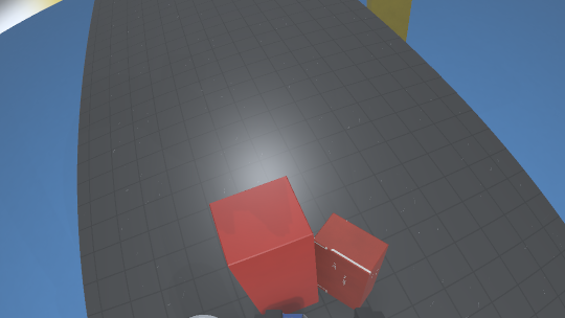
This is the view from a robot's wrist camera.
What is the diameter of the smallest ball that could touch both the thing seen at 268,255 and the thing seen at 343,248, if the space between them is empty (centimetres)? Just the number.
0.6

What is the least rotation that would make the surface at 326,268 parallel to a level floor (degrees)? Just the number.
90

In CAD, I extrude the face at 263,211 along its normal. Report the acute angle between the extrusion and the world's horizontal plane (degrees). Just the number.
90

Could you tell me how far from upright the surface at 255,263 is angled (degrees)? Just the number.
0

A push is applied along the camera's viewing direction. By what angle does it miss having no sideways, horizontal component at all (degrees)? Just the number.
38

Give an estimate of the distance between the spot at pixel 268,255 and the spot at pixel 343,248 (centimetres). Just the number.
8.4

